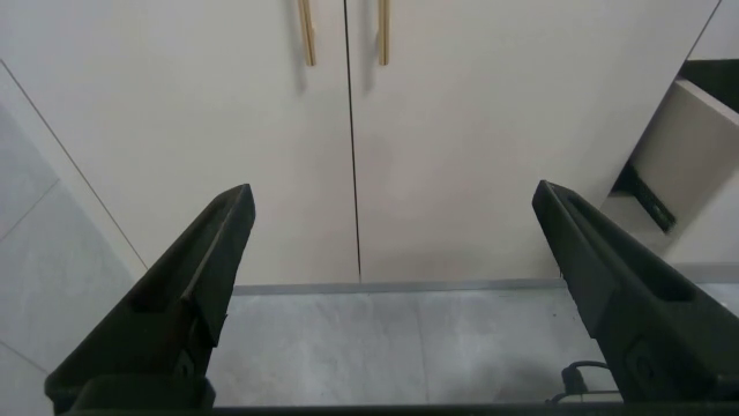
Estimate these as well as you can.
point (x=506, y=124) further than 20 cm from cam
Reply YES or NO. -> YES
